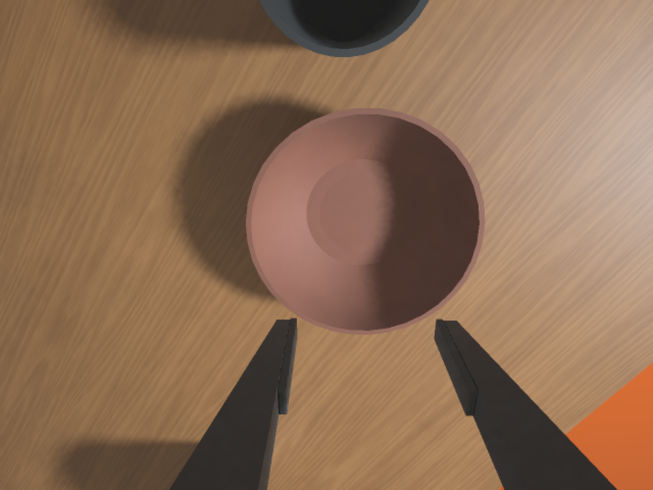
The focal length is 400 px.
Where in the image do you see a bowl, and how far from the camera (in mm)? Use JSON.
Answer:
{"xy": [365, 221], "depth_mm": 259}

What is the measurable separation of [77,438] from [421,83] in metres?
0.389

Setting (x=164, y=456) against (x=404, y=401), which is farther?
(x=164, y=456)

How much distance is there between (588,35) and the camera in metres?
0.221

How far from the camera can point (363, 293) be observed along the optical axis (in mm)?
263

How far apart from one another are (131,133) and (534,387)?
33.7 centimetres

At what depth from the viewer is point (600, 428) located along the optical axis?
111.7 cm

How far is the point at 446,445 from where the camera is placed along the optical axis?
32.7 cm

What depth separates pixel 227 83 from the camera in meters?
0.237

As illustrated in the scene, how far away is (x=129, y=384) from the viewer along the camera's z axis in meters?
0.318

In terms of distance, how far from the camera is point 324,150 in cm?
23.4

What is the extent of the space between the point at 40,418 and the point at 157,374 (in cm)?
11.7

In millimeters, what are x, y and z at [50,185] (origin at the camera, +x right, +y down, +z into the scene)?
(-182, -39, 263)

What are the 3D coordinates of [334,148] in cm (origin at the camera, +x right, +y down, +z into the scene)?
(0.4, -5.7, 23.5)

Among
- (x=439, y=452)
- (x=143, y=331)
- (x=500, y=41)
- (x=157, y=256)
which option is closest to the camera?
(x=500, y=41)

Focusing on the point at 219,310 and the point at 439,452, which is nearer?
the point at 219,310

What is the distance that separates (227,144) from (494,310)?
21.4cm

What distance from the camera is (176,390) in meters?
0.319
